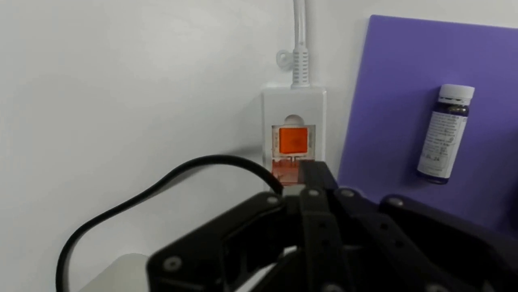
I'd like the real length of the loose bottle, please.
Approx. 7.4 centimetres

From the camera, how far is the orange-red switch?
Approx. 22.8 centimetres

